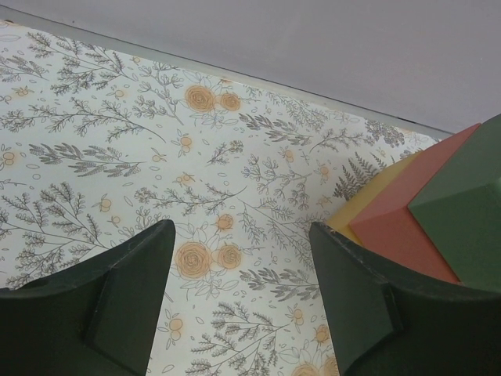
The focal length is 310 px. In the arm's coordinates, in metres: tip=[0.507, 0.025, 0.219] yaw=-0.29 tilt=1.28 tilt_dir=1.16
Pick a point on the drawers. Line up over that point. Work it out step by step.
Drawers: pixel (438, 211)
Spot straight below the gripper: (174, 273)
Error right in the picture ≈ 0.164 m
Error up in the picture ≈ 0.032 m
Picture right, in the arm's axes = (cos(yaw), sin(yaw)) = (cos(-0.29), sin(-0.29)) = (0.958, -0.286)
Picture up, in the arm's axes = (-sin(yaw), cos(yaw)) = (0.286, 0.958)
Move = error right × picture right + error up × picture up = 0.164 × (0.958, -0.286) + 0.032 × (0.286, 0.958) = (0.166, -0.016) m
Goal = tip + move = (0.507, 0.025) + (0.166, -0.016) = (0.673, 0.009) m
Length of the move = √(0.166² + (-0.016)²) = 0.167 m
Lined up already (within 0.02 m)? 0.167 ≥ 0.02, so no
